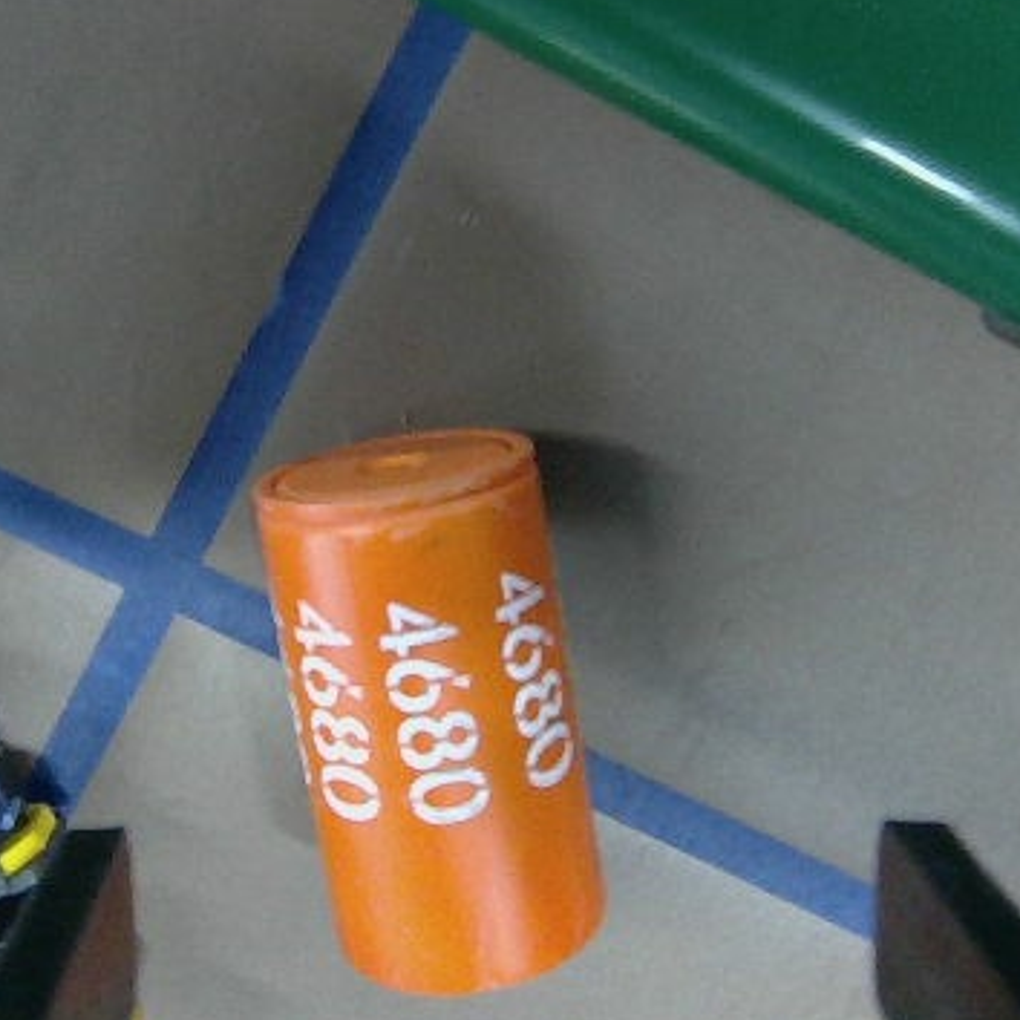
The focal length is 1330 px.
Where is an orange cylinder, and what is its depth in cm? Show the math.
Position in the image: (410, 557)
Opposite edges: (387, 438), (486, 985)
Apparent size = sqrt((486 - 387)^2 + (985 - 438)^2) = 556 px
Physical size: about 8.7 cm
Distance = focal length * physical size / apparent size = 1330 * 8.7 / 556 = 20.8 cm
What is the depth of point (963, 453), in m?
0.25
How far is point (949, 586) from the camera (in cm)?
25.2
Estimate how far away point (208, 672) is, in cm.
24.0
